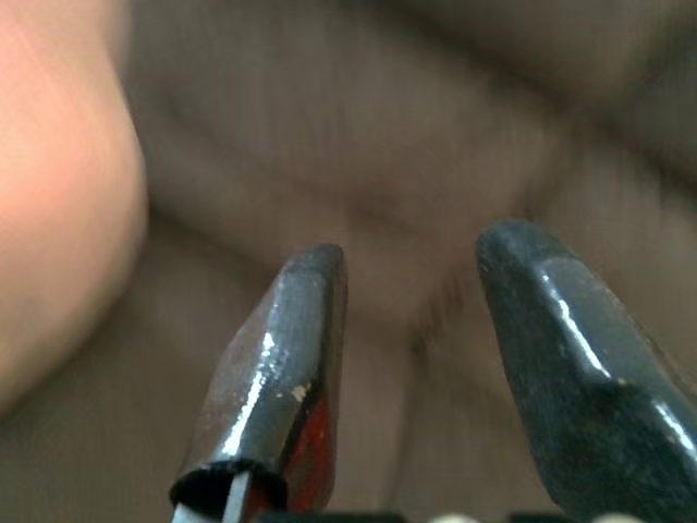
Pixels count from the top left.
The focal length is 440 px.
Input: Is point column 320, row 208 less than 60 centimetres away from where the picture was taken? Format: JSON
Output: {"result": true}
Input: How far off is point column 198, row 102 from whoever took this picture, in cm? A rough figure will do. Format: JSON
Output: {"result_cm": 41}
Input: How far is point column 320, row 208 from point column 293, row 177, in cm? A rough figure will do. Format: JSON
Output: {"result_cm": 4}
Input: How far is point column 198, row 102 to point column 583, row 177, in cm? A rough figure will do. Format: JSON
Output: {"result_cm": 38}
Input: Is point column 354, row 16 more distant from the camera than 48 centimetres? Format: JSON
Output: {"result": false}
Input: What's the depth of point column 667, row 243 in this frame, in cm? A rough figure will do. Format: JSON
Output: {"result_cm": 44}
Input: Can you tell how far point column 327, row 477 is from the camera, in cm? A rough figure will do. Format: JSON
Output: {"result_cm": 6}
